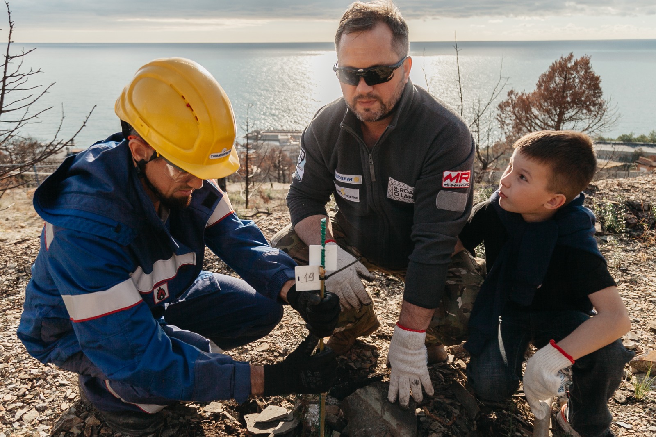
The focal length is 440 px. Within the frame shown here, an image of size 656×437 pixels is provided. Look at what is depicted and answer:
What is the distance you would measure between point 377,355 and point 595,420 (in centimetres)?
133

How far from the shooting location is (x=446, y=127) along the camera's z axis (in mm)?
2674

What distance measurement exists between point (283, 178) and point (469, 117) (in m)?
17.1

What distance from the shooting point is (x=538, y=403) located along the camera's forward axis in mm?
2291

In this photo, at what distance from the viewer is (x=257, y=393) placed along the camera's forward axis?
2092mm

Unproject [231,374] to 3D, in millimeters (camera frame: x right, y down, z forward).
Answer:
(-447, 720, 2043)

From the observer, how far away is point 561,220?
2383 mm

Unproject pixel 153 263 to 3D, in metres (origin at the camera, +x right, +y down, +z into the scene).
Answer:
(-0.91, 0.24, 2.30)

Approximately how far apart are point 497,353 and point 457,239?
27.6 inches

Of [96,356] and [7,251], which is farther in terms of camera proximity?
[7,251]

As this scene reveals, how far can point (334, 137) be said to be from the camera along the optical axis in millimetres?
3062

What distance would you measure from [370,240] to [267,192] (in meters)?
16.1

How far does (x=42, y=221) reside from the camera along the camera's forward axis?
9.10m

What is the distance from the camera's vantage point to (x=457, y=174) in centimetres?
261

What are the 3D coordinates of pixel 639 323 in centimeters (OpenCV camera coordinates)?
(238, 80, 337)

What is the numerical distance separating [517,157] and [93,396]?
2.62 meters

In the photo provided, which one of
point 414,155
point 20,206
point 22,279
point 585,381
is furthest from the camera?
point 20,206

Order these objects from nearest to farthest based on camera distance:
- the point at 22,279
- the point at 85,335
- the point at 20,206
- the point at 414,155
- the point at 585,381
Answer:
1. the point at 85,335
2. the point at 585,381
3. the point at 414,155
4. the point at 22,279
5. the point at 20,206

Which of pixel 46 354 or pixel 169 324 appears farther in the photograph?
pixel 169 324

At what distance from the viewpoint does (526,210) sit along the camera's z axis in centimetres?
247

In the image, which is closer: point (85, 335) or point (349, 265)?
point (85, 335)

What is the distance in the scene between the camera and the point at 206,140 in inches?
82.3

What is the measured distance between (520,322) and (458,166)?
101cm
